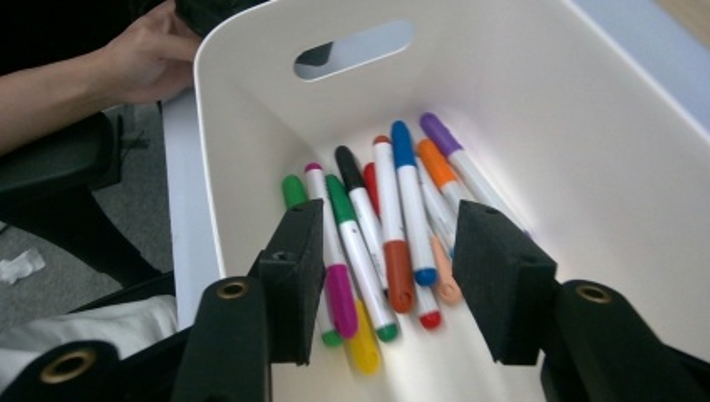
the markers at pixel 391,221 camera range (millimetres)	265
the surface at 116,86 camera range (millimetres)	321
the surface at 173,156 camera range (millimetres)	352
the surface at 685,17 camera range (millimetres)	350
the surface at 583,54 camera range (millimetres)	174
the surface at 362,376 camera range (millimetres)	238
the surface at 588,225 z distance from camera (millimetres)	216
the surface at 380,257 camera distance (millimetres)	256
